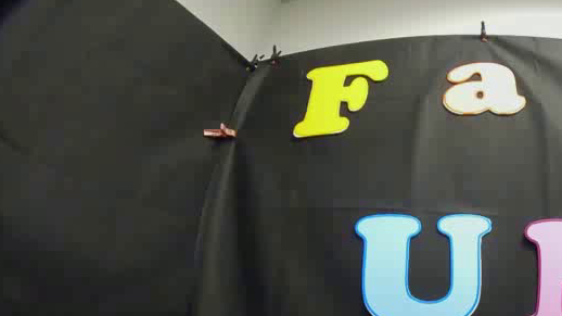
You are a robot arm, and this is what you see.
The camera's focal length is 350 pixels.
The estimated depth of point 320,9 from the camera is 1512 millimeters.
Looking at point 243,86 and point 384,205, the camera sits closer to point 384,205.
Measured from the camera, point 344,140 is 1007 millimeters away.
In the real scene, point 393,136 and point 400,226 are separated by 297 millimeters, point to point.
In this photo, of point 400,226 and point 393,136, the one closer to the camera is point 400,226.
The actual distance between point 523,253 and point 243,86 is close to 1171 millimeters.
The estimated depth of point 523,253 from the camera is 611 millimeters.
